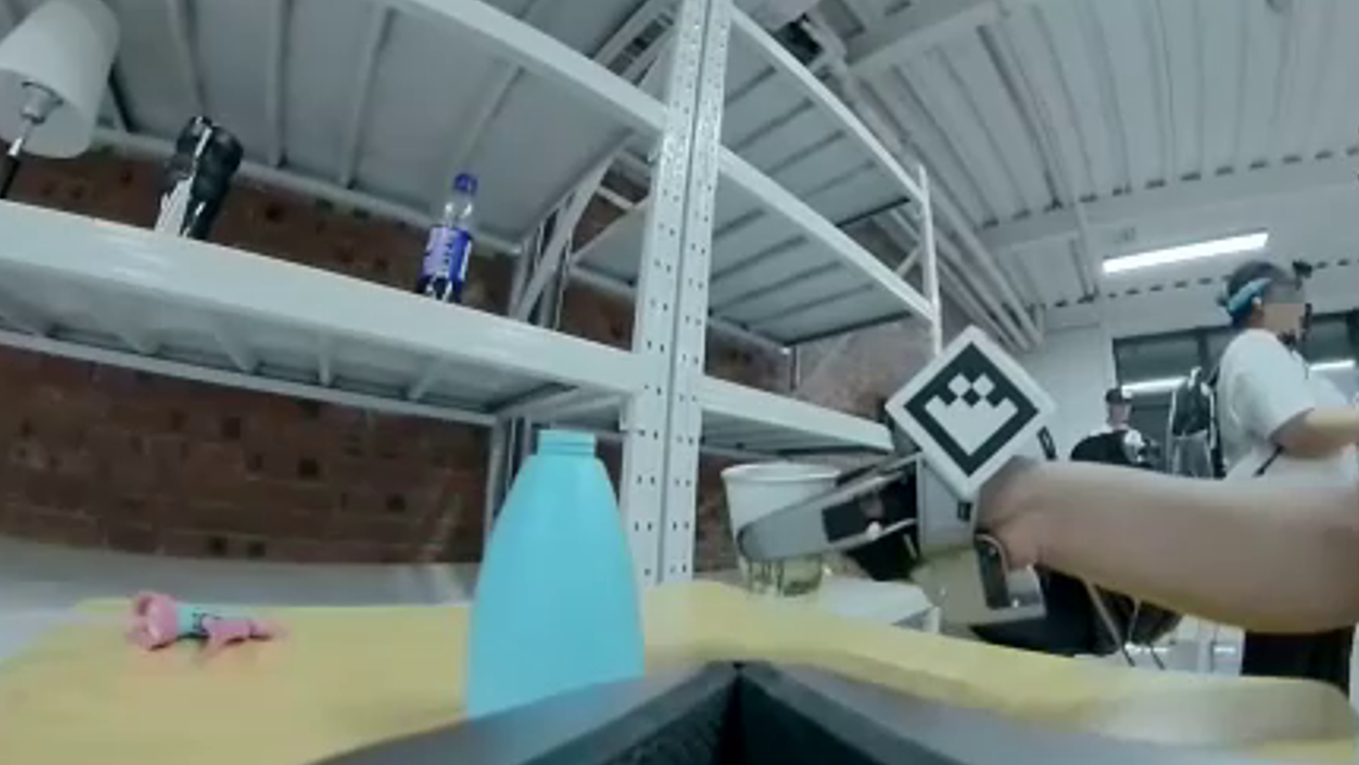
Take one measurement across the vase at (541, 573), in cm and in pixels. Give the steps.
Physical size ≈ 6.5 cm
Edges: (481, 573), (633, 573)
Size in the image = 633 - 481 = 152 px
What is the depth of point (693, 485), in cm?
67.5
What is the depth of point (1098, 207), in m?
2.67
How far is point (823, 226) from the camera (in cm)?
98.3
